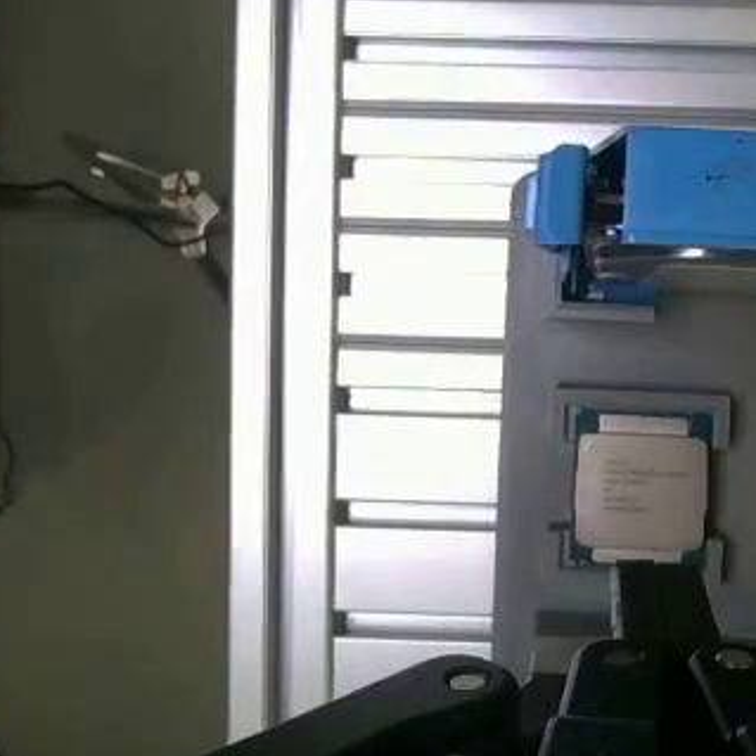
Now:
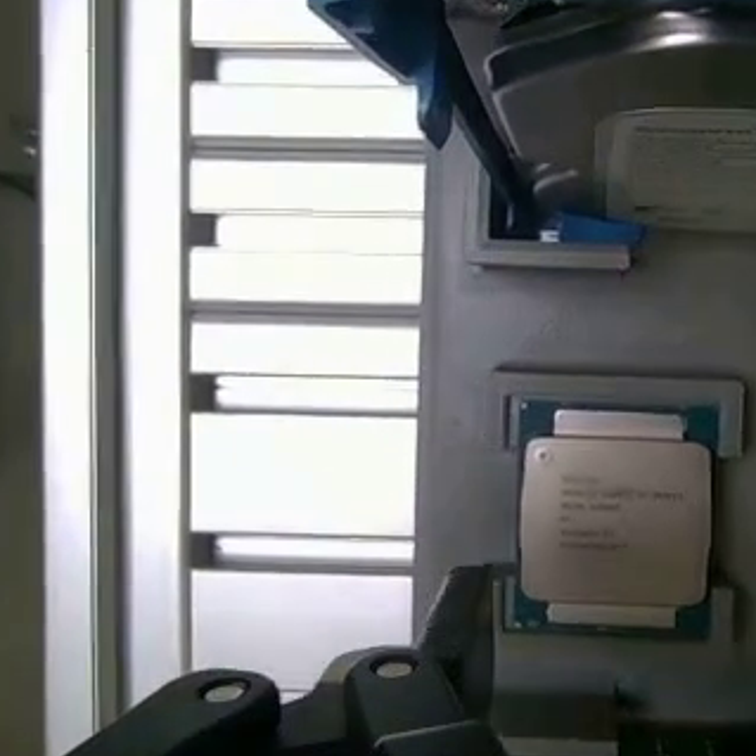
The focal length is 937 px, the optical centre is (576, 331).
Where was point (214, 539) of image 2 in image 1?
[348, 504]
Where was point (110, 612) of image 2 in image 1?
[276, 557]
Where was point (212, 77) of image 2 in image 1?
[350, 175]
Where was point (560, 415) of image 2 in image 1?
[603, 419]
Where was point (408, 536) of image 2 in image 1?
[492, 504]
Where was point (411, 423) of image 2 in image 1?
[496, 423]
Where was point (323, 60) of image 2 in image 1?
[435, 164]
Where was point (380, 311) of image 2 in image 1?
[475, 343]
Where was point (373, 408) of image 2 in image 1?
[468, 412]
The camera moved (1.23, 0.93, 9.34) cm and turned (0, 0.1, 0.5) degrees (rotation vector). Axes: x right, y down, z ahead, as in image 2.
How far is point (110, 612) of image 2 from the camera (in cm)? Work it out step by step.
Match in image 1: (276, 557)
Lens distortion: small
With the camera's turn undone = (276, 557) rotated by (0, -0.1, -0.5) degrees = (276, 560)
Shift in x = 276 − 110 = 166 px
Pixels from centre = 276 − 576 = -300 px
Depth = (focal length × move right − pixels from centre × move ahead) ÷ shift = (937 × 1.23 − (-300) × 9.34) ÷ 166 = (1152.51 − (-2802)) ÷ 166 = 3954.51 ÷ 166 = 23.8 cm
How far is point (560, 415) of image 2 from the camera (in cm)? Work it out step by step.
Match in image 1: (603, 419)
Lens distortion: small
With the camera's turn undone = (603, 419) rotated by (0, -0.1, -0.5) degrees = (602, 419)
Shift in x = 602 − 560 = 42 px
Pixels from centre = 602 − 576 = 26 px
Depth = (focal length × move right − pixels from centre × move ahead) ÷ shift = (937 × 1.23 − 26 × 9.34) ÷ 42 = (1152.51 − 242.84) ÷ 42 = 909.67 ÷ 42 = 21.7 cm
